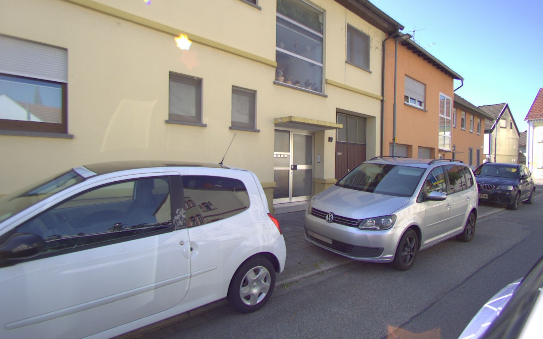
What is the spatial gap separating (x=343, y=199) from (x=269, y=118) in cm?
368

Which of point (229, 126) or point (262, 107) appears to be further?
point (262, 107)

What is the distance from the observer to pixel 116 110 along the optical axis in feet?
16.8

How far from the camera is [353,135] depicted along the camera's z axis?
38.9 feet

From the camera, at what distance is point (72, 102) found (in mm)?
4666

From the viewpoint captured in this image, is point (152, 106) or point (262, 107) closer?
point (152, 106)

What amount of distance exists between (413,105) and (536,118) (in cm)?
3407

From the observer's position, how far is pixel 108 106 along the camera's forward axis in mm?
5000

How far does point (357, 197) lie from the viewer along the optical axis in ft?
14.7

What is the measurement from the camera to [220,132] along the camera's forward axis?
257 inches

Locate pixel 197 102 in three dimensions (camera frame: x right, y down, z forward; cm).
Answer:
(-156, -135, 625)

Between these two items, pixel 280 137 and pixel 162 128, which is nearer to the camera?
pixel 162 128

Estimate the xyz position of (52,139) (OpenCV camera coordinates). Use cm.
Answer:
(-346, -41, 451)

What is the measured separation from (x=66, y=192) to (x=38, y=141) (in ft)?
10.8

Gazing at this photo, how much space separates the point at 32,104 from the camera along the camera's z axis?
451cm

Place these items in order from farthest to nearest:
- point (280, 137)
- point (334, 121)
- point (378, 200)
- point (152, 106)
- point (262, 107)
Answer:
point (280, 137) > point (334, 121) > point (262, 107) > point (152, 106) > point (378, 200)

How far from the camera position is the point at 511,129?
41272 millimetres

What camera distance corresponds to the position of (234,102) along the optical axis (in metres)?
6.81

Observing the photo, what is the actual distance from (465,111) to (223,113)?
23073mm

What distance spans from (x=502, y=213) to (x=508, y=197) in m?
1.38

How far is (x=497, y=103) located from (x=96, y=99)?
5328 centimetres

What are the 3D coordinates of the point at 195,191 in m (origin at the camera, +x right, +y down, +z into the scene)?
(-0.79, 0.26, 3.07)

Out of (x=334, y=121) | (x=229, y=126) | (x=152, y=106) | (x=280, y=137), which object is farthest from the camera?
(x=280, y=137)
